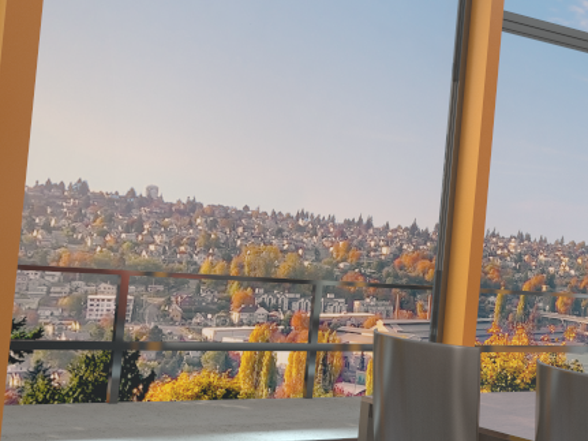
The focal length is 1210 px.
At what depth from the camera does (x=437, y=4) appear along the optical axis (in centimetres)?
726

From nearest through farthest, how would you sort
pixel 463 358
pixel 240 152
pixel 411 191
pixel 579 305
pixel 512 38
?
pixel 463 358 → pixel 240 152 → pixel 411 191 → pixel 512 38 → pixel 579 305

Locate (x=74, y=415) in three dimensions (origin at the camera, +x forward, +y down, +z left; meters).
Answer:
(5.90, 0.94, 1.07)

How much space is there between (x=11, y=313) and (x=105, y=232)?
0.70 metres

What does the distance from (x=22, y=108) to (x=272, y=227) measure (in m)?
1.68

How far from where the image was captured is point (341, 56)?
22.4 ft

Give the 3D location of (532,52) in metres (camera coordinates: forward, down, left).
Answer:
(7.81, -1.09, -1.55)

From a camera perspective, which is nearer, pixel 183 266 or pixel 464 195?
pixel 183 266

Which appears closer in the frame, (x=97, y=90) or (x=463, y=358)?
(x=463, y=358)

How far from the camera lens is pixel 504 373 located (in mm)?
7801

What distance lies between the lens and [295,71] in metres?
6.62

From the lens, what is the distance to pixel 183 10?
6.15 m

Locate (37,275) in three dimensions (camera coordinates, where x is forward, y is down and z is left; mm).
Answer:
(5730, 257, 1213)

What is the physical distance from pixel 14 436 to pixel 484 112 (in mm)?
3360

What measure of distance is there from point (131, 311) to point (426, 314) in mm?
2060

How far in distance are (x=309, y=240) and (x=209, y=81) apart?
110 centimetres

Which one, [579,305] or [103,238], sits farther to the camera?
[579,305]

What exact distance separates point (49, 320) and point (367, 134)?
2.21 metres

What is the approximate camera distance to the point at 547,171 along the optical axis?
7.96 meters

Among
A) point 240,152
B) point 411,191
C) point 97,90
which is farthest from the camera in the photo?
point 411,191

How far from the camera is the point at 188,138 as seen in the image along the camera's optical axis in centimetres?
621

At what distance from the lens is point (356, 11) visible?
6865 mm

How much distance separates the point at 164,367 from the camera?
620 cm
